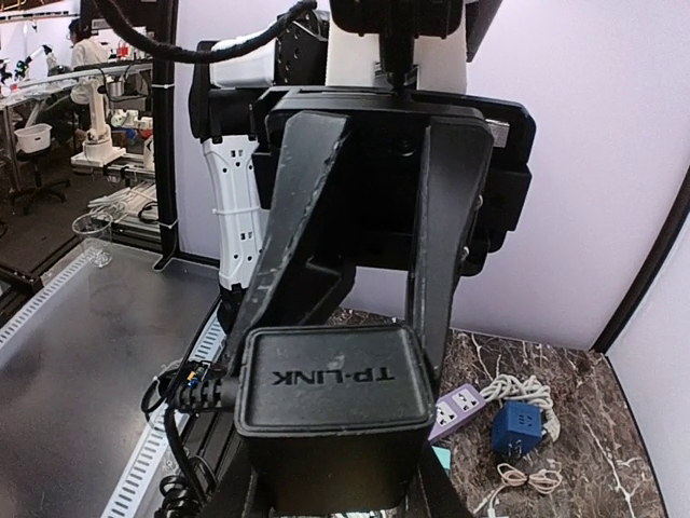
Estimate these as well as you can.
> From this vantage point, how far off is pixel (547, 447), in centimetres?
Approximately 47.1 centimetres
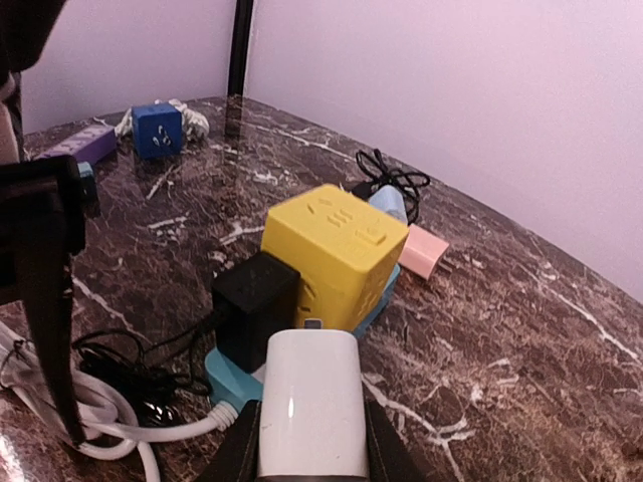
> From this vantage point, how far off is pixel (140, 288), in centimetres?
Approximately 23.3 centimetres
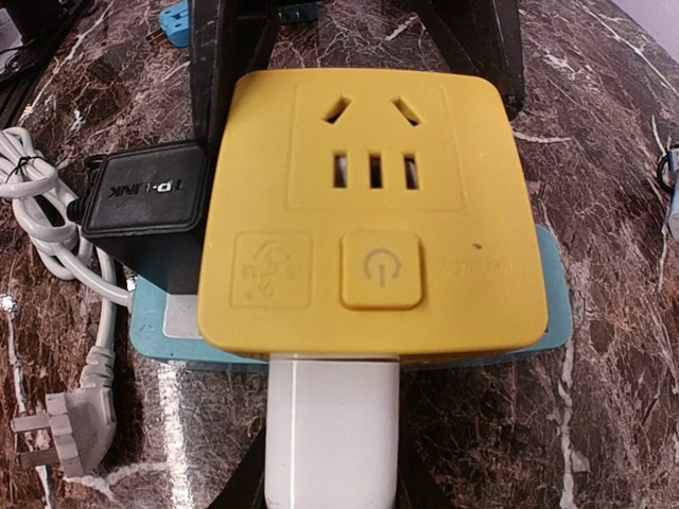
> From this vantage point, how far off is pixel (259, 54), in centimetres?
Approximately 9.1 centimetres
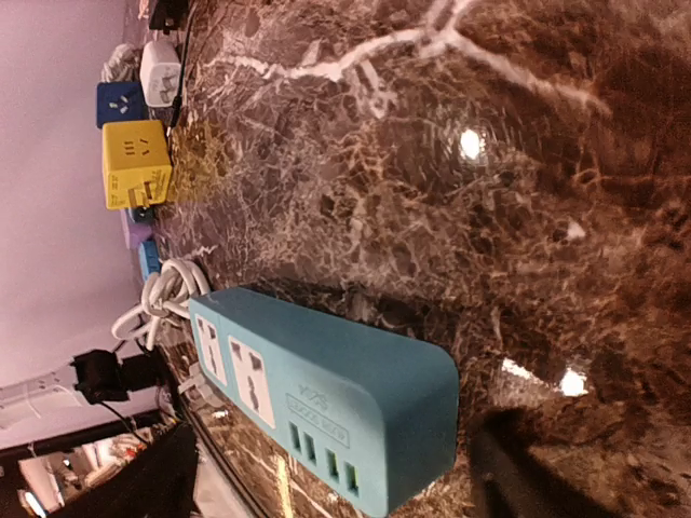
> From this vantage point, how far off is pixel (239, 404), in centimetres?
Approximately 16.4 centimetres
